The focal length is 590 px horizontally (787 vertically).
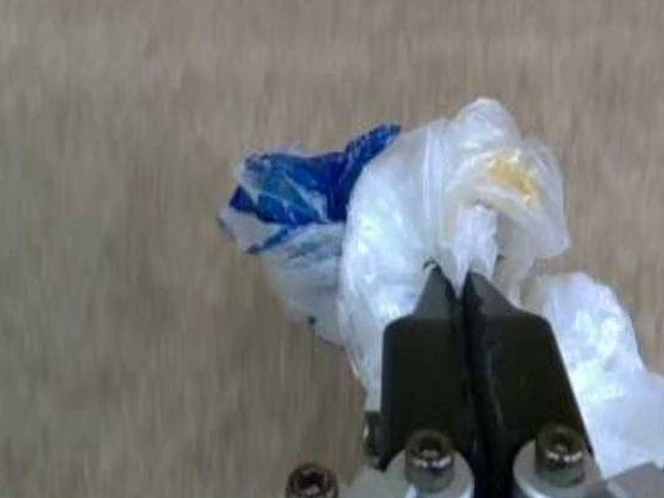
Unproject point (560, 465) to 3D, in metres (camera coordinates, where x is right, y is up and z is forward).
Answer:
(0.035, -0.025, 0.086)

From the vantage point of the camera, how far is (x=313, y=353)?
249mm

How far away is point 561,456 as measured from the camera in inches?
3.38

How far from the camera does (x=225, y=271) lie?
288 millimetres

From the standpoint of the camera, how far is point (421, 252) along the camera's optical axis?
145 mm

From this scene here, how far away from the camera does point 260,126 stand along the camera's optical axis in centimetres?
36.0

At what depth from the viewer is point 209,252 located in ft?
0.980

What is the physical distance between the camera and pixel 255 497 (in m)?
0.213

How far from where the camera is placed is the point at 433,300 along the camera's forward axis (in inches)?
5.15

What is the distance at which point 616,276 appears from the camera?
25.5 centimetres
